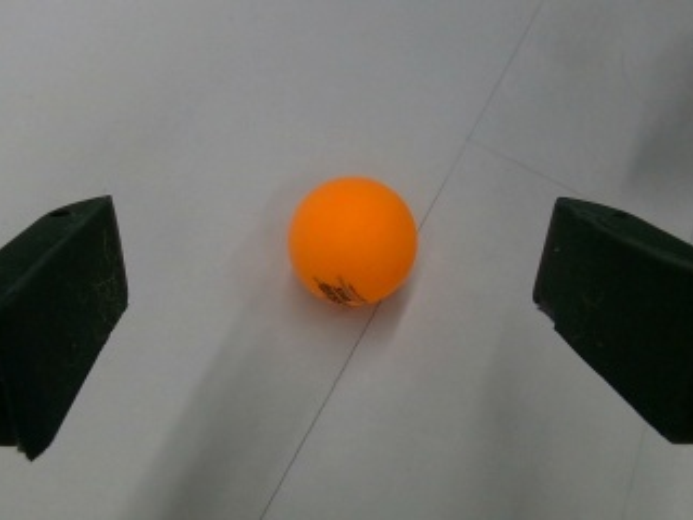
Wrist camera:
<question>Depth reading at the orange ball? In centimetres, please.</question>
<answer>Approx. 13 centimetres</answer>
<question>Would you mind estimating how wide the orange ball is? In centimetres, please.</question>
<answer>Approx. 4 centimetres</answer>
